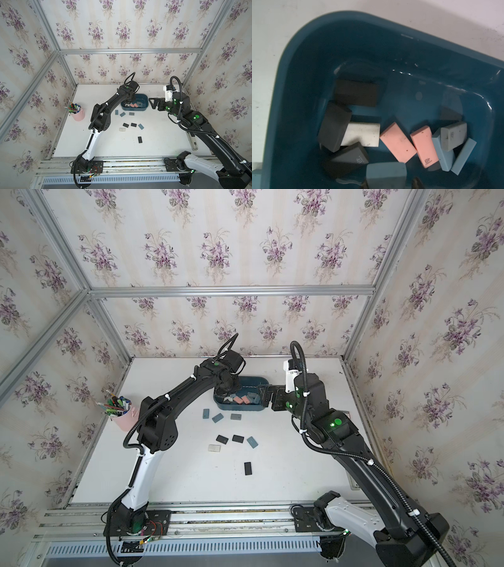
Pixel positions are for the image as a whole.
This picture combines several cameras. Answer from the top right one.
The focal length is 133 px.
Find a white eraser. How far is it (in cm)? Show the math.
Position in the image: (362, 137)
Edges: (359, 142), (361, 122)
Size in pixels = √((361 - 359)² + (142 - 122)²) = 20 px
True size ≈ 2.1 cm
Depth = focal length · true size / size in pixels = 133 · 2.1 / 20 = 14.0 cm
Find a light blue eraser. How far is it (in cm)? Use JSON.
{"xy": [386, 186], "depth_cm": 8.4}
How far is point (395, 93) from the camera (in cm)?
15.9
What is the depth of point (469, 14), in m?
0.171
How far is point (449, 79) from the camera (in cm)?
16.1
